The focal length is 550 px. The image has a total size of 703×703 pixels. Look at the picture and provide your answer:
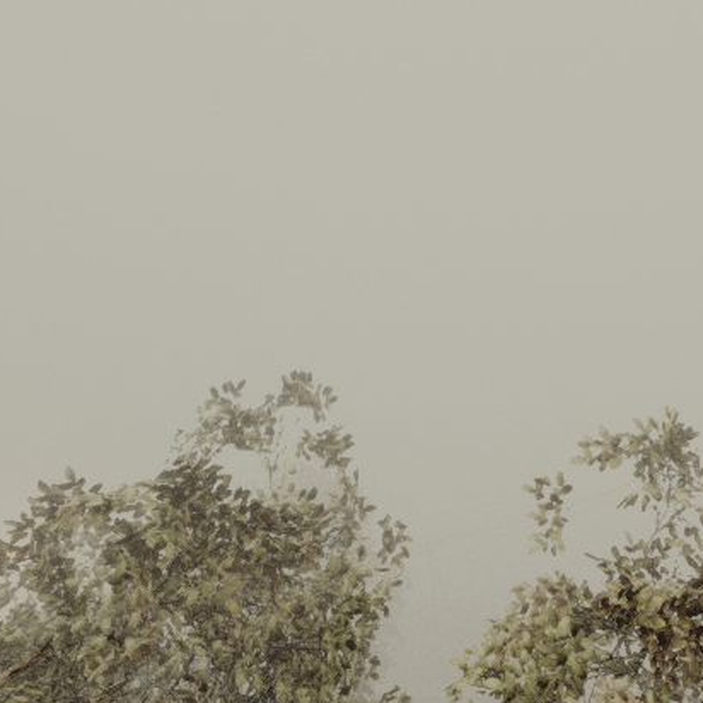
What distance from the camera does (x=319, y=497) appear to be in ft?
97.1

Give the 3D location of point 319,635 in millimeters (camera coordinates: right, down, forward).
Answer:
(-246, 2444, 4653)

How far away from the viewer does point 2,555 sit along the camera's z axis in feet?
20.4

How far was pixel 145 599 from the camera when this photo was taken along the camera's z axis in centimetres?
444

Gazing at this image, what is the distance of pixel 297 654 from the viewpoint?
4999mm

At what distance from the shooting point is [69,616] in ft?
18.9

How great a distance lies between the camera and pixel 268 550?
16.8ft

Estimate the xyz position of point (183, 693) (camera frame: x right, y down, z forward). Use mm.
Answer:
(-1371, 2870, 4618)

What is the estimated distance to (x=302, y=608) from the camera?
5.49 meters

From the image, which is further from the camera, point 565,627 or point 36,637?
point 36,637

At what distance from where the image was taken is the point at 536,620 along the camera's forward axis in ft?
13.8

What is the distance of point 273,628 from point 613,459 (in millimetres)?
3225

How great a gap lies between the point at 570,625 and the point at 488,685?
1.60 feet

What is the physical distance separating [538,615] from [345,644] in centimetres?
174

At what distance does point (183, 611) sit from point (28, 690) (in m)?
1.76

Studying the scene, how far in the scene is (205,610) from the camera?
505 centimetres

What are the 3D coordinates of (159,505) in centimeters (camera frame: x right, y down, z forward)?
(-167, 140, 494)
